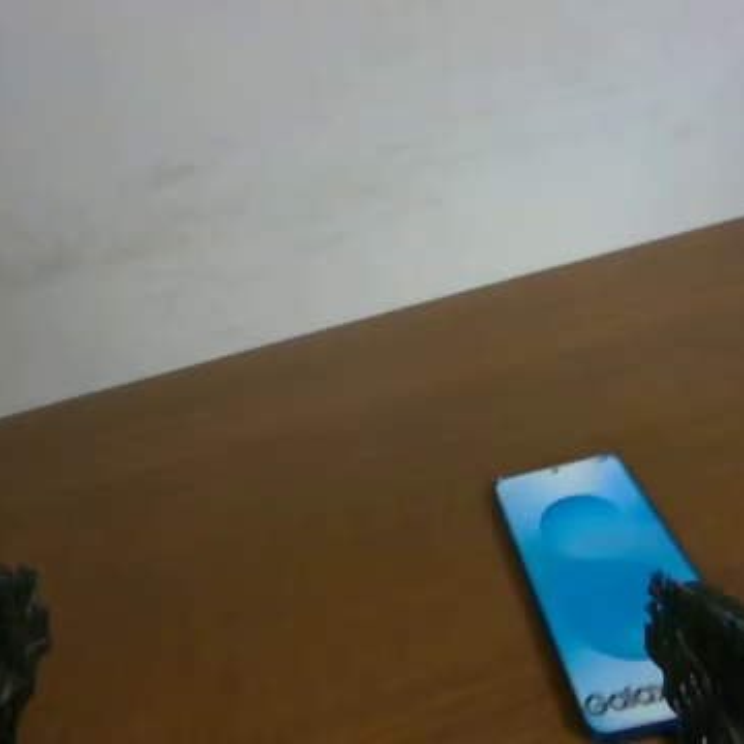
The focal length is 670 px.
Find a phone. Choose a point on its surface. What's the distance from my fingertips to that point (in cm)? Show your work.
Where the fingertips would meet: pixel (353, 611), depth: about 9.5 cm
Phone: pixel (596, 544), depth: about 34.3 cm
Forward = object depth - fingertip depth = 34.3 - 9.5 = 24.8 cm
Right of the fingertips: about 12.2 cm
Down from the fingertips: about 5.4 cm
Straight-line distance = sqrt(forward^2 + right^2 + down^2) = sqrt(24.8^2 + 12.2^2 + 5.4^2) = 28.2 cm
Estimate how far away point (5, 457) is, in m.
0.567
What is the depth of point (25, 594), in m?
0.093
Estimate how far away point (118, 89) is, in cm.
51.4
